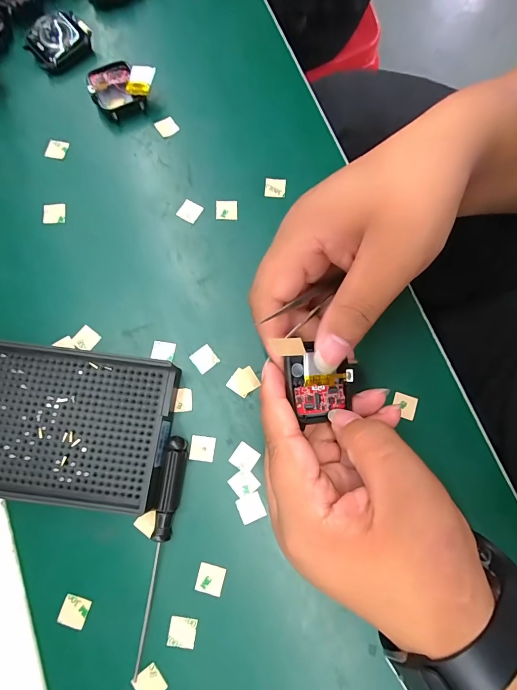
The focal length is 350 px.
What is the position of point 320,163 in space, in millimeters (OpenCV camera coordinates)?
(48, -139, 281)

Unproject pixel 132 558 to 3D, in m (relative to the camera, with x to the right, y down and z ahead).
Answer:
(-0.077, 0.132, 0.209)

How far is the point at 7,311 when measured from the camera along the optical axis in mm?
252

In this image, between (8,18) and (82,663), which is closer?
(82,663)

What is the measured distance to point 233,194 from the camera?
0.276 metres

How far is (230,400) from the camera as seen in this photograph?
231 mm

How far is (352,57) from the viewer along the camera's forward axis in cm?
72.7

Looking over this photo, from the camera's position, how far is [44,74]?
308mm

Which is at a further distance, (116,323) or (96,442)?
(116,323)

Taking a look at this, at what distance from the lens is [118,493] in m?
0.204

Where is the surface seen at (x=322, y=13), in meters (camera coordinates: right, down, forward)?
(0.100, -0.513, 0.582)

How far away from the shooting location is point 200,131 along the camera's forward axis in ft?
0.976

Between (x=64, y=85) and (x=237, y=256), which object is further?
(x=64, y=85)

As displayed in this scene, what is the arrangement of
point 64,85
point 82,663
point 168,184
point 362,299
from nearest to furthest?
point 362,299, point 82,663, point 168,184, point 64,85

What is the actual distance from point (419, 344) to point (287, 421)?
12.7 centimetres

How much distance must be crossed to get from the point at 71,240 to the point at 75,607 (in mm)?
242

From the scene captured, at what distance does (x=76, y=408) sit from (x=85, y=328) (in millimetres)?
58

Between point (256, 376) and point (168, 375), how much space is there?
5.7 centimetres

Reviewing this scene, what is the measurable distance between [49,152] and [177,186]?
0.105 meters

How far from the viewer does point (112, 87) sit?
290mm

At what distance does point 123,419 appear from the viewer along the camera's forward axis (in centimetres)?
21.6

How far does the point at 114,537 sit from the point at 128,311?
14.7 cm

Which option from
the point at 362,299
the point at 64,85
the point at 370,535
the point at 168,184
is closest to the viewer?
the point at 370,535
